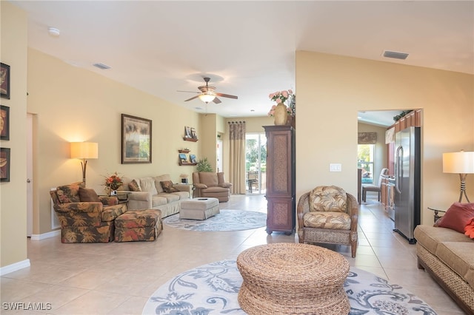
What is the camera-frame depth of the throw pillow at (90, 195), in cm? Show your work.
Edges: (78, 195), (98, 195)
Actual size parallel to the image plane ≈ 31.8 cm
Apparent size = 98 - 78 = 20 px
Focal length ≈ 290 px
Distance from the camera = focal length * actual size / apparent size = 290 * 31.8 / 20 = 461.1 cm
